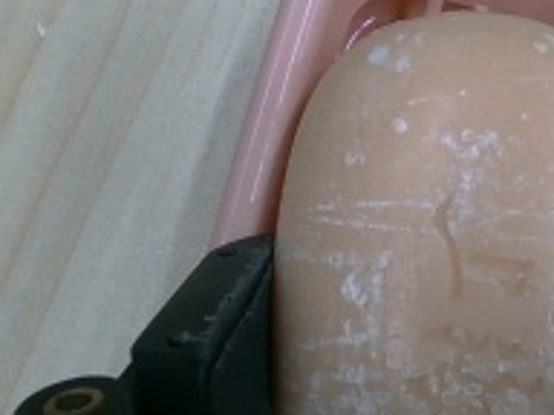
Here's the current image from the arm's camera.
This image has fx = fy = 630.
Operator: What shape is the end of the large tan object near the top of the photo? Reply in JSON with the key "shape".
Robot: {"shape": "rounded"}
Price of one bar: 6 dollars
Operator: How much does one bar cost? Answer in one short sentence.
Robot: One bar costs 6 dollars.
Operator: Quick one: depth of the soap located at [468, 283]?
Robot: around 7.2 centimetres
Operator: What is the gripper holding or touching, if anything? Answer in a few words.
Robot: A tan, soap-like object, it seems
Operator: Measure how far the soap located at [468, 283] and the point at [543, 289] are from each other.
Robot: around 0.9 centimetres
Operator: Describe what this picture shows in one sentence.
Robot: A close-up of a scuffed, tan, rounded object that looks like a bar of soap in a shiny pink holder, with a black gripper part beside it and a pale wooden surface on the left.
